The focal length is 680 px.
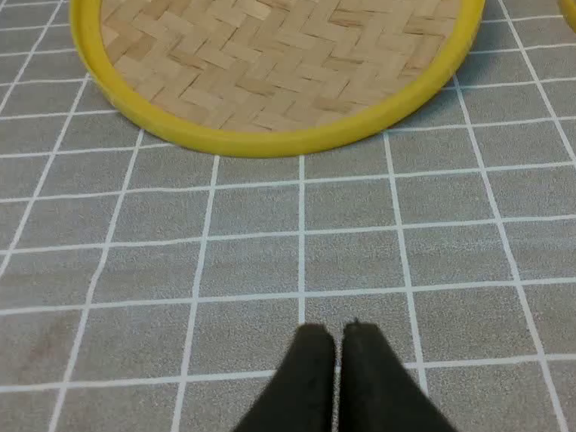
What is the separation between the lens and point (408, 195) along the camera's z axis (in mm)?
338

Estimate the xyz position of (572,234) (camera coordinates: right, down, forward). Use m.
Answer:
(0.130, 0.009, 0.307)

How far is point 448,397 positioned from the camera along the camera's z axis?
25.3 centimetres

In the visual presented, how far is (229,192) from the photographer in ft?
1.159

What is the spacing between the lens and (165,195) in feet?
1.168

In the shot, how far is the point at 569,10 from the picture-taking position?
0.440 m

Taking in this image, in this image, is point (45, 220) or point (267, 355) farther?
point (45, 220)

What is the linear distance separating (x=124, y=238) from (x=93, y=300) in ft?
0.129

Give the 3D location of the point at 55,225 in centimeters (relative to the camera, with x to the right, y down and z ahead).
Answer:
(-11.6, 0.5, 34.7)

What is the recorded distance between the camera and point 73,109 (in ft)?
1.399

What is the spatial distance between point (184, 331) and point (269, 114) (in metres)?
0.148

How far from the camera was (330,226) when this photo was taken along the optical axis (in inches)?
12.86

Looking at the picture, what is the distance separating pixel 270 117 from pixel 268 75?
3.7 cm

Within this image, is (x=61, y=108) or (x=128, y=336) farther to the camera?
(x=61, y=108)

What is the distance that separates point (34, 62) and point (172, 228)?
0.696 feet

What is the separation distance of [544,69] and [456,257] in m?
0.171

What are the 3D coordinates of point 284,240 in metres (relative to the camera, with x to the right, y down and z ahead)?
(-0.002, 0.012, 0.323)

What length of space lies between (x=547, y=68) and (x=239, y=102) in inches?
7.43

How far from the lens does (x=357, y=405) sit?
0.294 feet

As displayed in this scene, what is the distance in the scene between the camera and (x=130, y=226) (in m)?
0.342

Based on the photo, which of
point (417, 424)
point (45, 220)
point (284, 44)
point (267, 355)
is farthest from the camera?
point (284, 44)

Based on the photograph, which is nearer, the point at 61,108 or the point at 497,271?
the point at 497,271

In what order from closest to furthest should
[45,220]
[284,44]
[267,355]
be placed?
[267,355], [45,220], [284,44]
